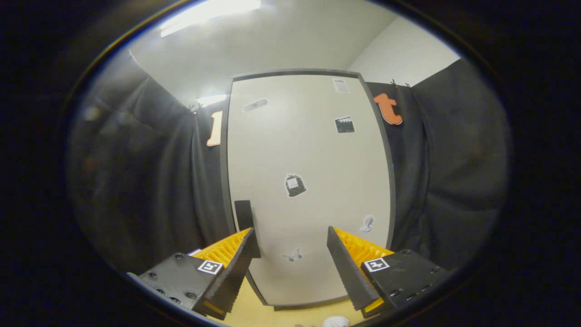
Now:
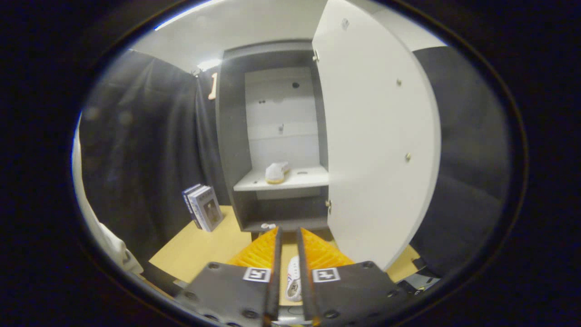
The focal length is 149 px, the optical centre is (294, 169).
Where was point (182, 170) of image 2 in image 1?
[177, 229]
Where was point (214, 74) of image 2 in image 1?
[215, 113]
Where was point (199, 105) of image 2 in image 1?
[195, 151]
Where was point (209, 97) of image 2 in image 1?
[207, 143]
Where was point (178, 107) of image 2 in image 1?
[171, 150]
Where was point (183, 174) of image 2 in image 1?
[179, 234]
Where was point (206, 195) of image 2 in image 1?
hidden
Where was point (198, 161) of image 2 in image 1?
[195, 217]
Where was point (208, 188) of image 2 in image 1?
hidden
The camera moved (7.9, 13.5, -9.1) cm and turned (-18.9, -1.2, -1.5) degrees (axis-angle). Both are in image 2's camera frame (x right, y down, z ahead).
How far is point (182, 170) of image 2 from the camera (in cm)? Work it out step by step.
Match in image 1: (177, 229)
Lens distortion: too large to triangulate
Estimated depth ≈ 77.4 cm
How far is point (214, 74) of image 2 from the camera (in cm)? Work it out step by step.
Match in image 1: (215, 113)
Lens distortion: too large to triangulate
Estimated depth ≈ 82.6 cm
